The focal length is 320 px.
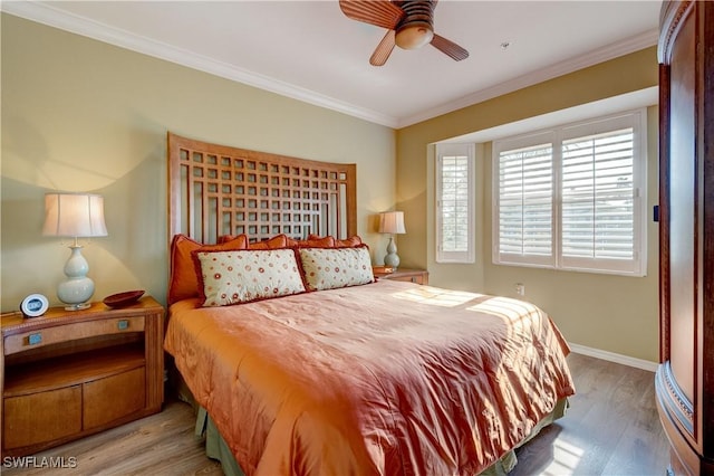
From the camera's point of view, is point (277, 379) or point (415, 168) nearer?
point (277, 379)

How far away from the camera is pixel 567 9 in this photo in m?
2.10

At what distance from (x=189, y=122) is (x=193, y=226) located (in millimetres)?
881

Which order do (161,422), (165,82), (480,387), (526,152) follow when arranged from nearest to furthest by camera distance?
(480,387) < (161,422) < (165,82) < (526,152)

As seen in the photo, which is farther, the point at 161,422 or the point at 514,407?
the point at 161,422

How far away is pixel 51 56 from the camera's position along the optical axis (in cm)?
213

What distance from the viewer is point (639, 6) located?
2055 millimetres

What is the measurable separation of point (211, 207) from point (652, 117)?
3.93 meters

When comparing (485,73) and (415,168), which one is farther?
(415,168)

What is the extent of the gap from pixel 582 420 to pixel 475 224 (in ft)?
7.66

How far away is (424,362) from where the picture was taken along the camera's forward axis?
4.21ft

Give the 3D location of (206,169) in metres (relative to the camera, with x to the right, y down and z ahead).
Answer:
(-1.28, -0.58, 2.70)

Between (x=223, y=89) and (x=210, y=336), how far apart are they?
2254 millimetres

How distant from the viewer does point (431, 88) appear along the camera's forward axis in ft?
10.8

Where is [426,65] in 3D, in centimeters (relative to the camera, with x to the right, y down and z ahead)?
(62, -153, 282)

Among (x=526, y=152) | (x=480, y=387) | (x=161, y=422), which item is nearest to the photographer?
(x=480, y=387)

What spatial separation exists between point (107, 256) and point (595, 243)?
4203 millimetres

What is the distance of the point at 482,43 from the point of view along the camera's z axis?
8.12 feet

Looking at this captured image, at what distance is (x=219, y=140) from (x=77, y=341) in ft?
6.10

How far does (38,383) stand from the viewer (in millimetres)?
1775

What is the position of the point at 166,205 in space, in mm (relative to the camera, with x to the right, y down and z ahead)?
(-1530, -265, 2547)

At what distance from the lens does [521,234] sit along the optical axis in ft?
11.9

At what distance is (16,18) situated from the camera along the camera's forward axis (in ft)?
6.64
